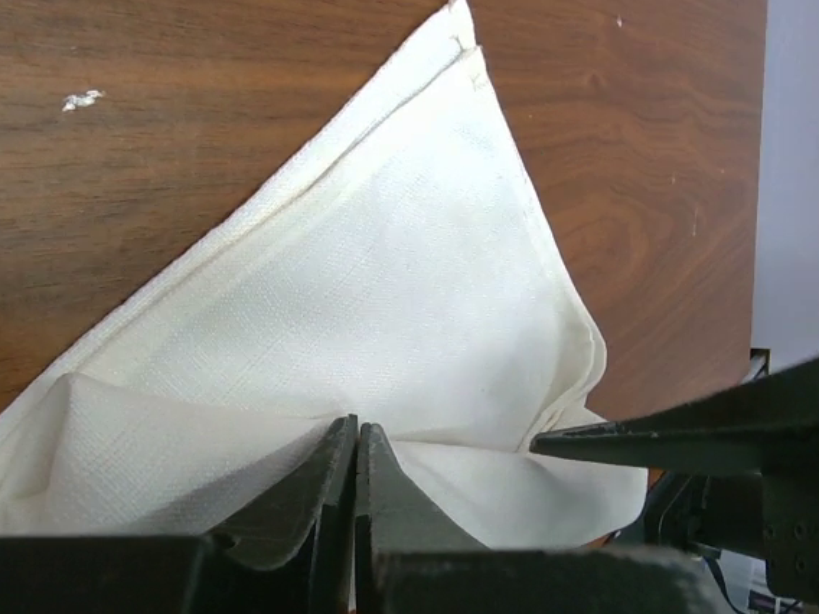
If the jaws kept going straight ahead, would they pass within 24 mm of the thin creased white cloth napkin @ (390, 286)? yes
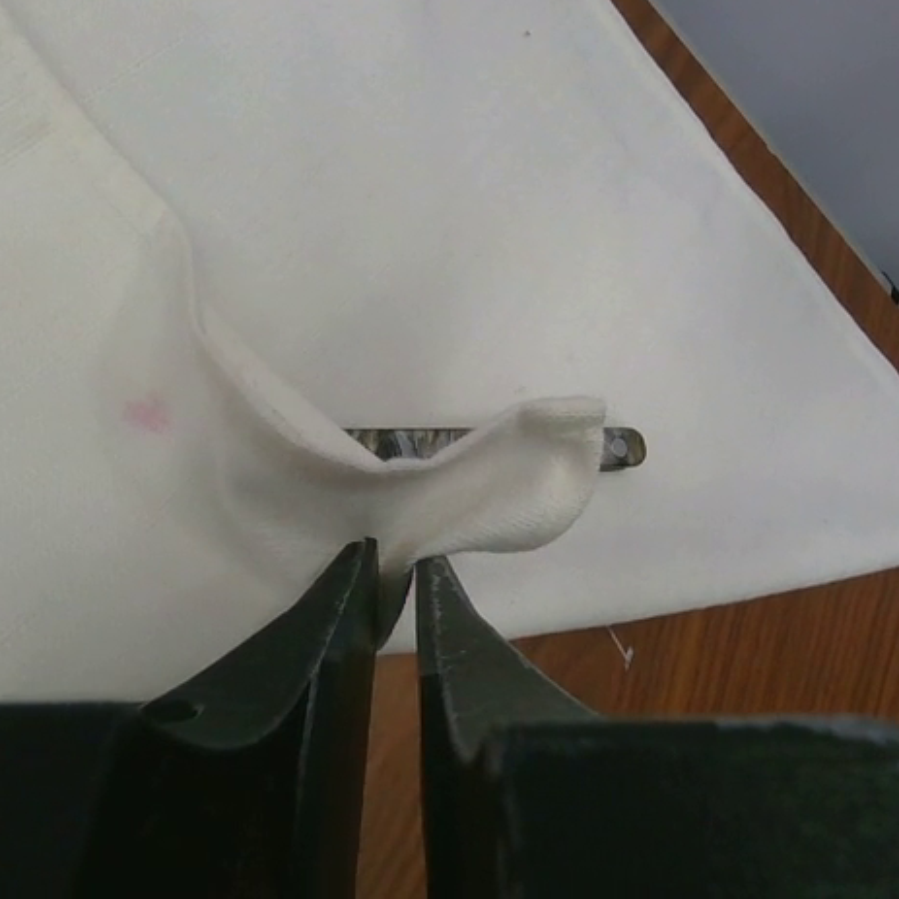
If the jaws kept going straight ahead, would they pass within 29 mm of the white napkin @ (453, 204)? yes
